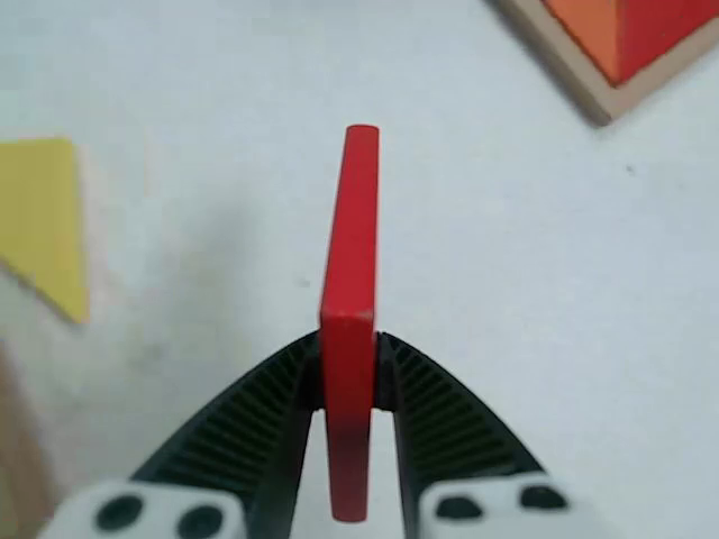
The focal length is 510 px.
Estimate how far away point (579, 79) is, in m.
0.20
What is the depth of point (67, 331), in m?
0.18
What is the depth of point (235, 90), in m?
0.20
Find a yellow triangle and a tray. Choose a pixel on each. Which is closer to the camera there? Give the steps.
Yellow triangle: pixel (46, 220), depth ≈ 18.1 cm
Tray: pixel (583, 97), depth ≈ 20.8 cm
Depths: 18.1 < 20.8
Closer: yellow triangle
